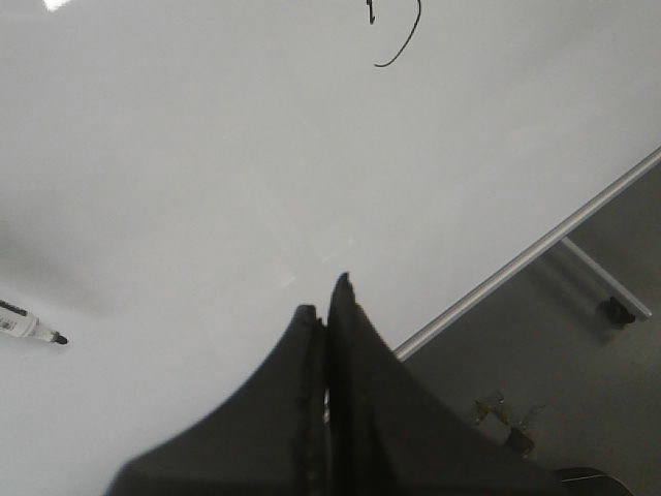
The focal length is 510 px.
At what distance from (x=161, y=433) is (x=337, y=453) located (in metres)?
0.33

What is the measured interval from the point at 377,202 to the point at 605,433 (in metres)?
0.98

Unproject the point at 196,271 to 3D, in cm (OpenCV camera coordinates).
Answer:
(-9.3, 3.2, 35.0)

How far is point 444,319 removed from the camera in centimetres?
48.2

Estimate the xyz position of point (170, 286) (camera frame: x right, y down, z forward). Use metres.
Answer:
(-0.109, 0.042, 0.345)

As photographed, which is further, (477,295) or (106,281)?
(477,295)

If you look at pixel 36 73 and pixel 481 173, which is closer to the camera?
pixel 36 73

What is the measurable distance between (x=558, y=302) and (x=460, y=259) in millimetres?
881

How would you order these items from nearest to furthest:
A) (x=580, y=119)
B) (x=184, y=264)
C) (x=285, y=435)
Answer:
(x=285, y=435) < (x=184, y=264) < (x=580, y=119)

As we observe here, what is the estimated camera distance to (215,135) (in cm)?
32.5

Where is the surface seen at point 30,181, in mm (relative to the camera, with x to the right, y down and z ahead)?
(-167, -24, 284)

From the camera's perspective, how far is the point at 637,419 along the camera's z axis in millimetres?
1091

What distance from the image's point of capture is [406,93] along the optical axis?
383 millimetres

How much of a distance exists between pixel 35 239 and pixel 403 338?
0.31 metres

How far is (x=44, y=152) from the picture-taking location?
0.28 meters

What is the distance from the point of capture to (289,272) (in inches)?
15.22

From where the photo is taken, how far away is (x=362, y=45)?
1.160 ft

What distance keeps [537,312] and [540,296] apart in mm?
44

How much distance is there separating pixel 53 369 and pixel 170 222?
0.12 meters

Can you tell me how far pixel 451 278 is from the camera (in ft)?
1.55

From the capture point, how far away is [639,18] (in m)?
0.48

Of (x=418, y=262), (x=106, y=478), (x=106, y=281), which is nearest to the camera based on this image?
(x=106, y=281)

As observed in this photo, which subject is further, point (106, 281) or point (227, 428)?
point (106, 281)
